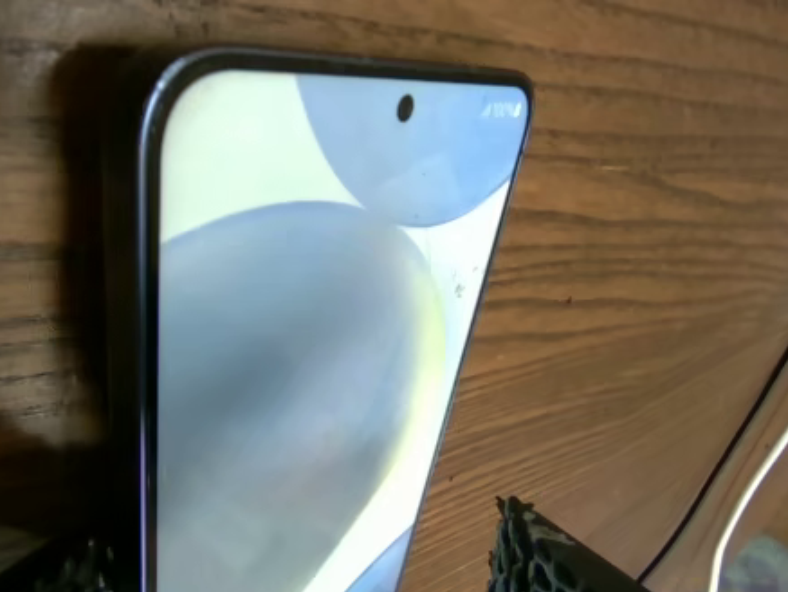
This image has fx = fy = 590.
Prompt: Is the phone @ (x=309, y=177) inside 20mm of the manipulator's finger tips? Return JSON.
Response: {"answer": false}

